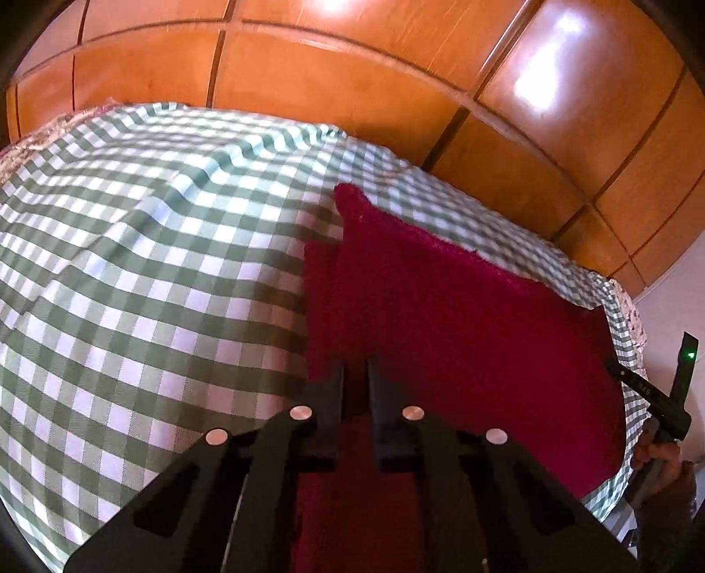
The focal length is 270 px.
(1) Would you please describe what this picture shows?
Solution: A dark gripper is over a dark red cloth on a green and white checkered cover, with a shiny brown panelled surface behind it and a hand holding another black device at the right.
(2) Please report the distance between the lens and the point at (554,212).
Solution: 471 millimetres
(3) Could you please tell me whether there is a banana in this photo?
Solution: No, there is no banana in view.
(4) how far is it the dark red fuzzy cloth located at (463,326) to the point at (542,194)
Solution: 482 millimetres
(5) Depth estimate for the point at (542,194), please.
Solution: 441 millimetres
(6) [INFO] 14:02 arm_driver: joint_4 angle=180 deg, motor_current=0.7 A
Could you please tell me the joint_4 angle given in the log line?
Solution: 180 deg
(7) What depth does the camera see the dark red fuzzy cloth located at (463,326) at?
Solution: 180 millimetres
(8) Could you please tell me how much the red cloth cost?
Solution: I can't tell from a photo.
